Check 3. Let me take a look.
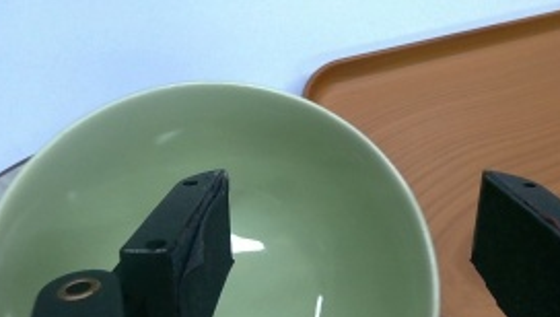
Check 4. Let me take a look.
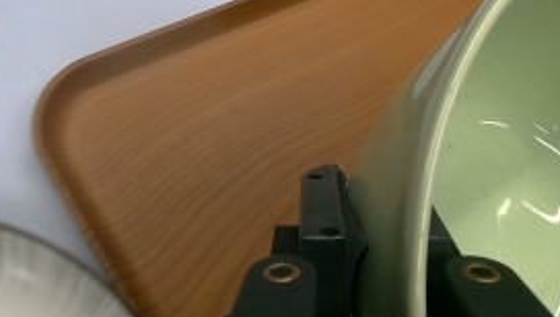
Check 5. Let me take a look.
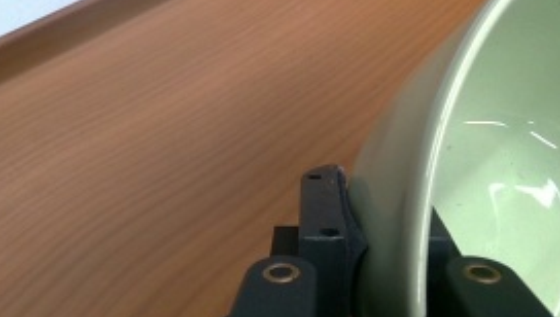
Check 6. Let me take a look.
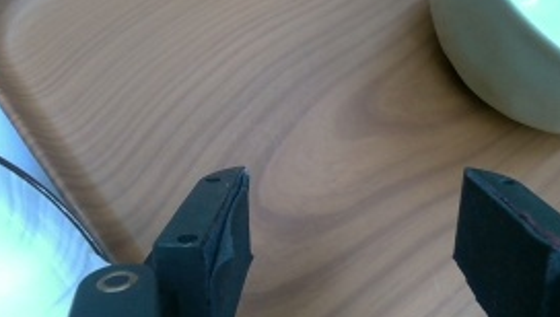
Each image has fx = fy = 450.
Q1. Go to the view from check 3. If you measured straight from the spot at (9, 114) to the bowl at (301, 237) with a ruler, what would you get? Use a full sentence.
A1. Measured point to point, the spot at (9, 114) and the bowl at (301, 237) are 14.7 cm apart.

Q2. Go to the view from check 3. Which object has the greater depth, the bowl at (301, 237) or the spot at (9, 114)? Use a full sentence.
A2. Looking at the bowl at (301, 237) and the spot at (9, 114), the one further back is the spot at (9, 114).

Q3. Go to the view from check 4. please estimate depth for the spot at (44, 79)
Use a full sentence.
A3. The distance from the camera to the spot at (44, 79) comes out to 19.1 cm.

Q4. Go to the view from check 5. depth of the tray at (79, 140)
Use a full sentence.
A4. The distance from the camera to the tray at (79, 140) is 15.3 cm.

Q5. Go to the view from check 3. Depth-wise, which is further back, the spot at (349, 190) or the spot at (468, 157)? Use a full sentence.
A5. Between the spot at (349, 190) and the spot at (468, 157), the greater distance from the camera belongs to the spot at (468, 157).

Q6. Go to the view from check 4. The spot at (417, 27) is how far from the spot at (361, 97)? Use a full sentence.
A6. In the real scene, the spot at (361, 97) and the spot at (417, 27) are separated by 6.0 cm, point to point.

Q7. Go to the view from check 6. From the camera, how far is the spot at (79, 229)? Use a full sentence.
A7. The spot at (79, 229) is at a depth of 12.9 cm.

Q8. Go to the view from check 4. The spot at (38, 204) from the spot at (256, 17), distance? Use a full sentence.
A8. In the real scene, the spot at (38, 204) and the spot at (256, 17) are separated by 12.8 cm, point to point.

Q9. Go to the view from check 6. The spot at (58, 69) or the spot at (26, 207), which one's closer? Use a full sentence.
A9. Out of the spot at (26, 207) and the spot at (58, 69), closest to the camera is the spot at (26, 207).

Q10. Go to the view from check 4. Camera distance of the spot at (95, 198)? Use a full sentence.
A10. Looking through the camera, the spot at (95, 198) is about 17.7 cm away.

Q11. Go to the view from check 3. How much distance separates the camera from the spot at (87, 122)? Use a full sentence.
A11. The distance from the camera to the spot at (87, 122) is 13.5 cm.

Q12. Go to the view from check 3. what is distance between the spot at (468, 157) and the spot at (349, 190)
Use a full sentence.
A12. The segment joining the spot at (468, 157) and the spot at (349, 190) has a length of 10.8 cm.

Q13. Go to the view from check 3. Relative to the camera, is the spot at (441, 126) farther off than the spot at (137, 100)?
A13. yes

